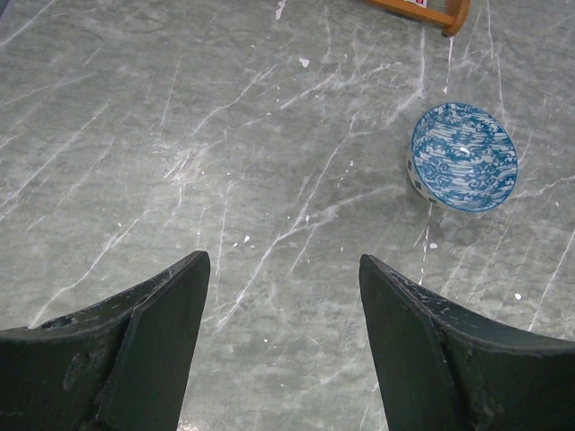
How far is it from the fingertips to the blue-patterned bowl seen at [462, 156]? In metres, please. 0.333 meters, roughly.
